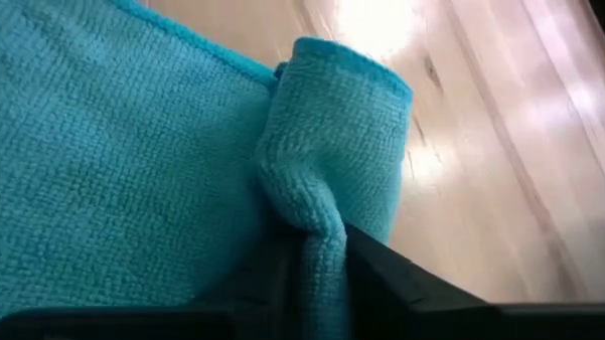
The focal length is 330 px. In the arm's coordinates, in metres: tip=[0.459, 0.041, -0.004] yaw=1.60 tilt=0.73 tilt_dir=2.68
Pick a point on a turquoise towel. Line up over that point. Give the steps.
Turquoise towel: pixel (145, 139)
Going straight down, the gripper lands at: (305, 241)
Offset right in the picture ≈ -0.058 m
Offset up in the picture ≈ 0.031 m
Picture right, in the arm's axes = (cos(yaw), sin(yaw)) = (cos(1.60), sin(1.60)) = (-0.029, 1.000)
Picture up, in the arm's axes = (-sin(yaw), cos(yaw)) = (-1.000, -0.029)
Move = offset right × picture right + offset up × picture up = -0.058 × (-0.029, 1.000) + 0.031 × (-1.000, -0.029) = (-0.029, -0.059) m
Target = tip + move = (0.459, 0.041) + (-0.029, -0.059) = (0.430, -0.018) m
Length of the move = √((-0.029)² + (-0.059)²) = 0.066 m
Lined up already (within 0.02 m)? 0.066 ≥ 0.02, so no
